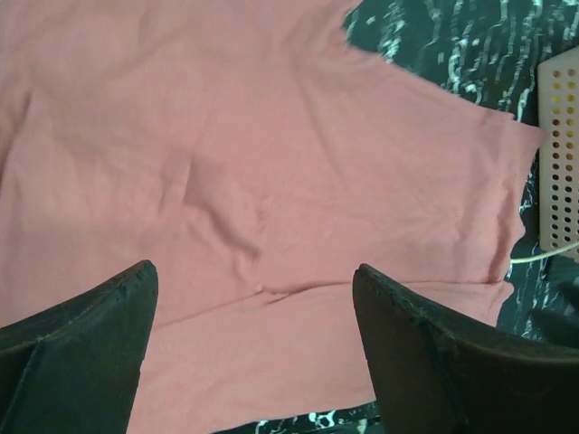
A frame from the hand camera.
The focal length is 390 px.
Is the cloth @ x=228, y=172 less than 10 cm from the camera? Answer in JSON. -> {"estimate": false}
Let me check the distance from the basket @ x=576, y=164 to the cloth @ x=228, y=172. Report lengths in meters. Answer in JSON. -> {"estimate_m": 0.460}
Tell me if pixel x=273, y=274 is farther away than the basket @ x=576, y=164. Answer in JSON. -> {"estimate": false}
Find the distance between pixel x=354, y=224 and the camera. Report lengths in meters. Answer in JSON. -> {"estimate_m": 0.390}
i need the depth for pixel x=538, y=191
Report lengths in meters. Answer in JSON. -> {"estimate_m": 0.575}
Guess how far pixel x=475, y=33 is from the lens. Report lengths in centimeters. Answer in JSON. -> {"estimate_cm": 43.8}
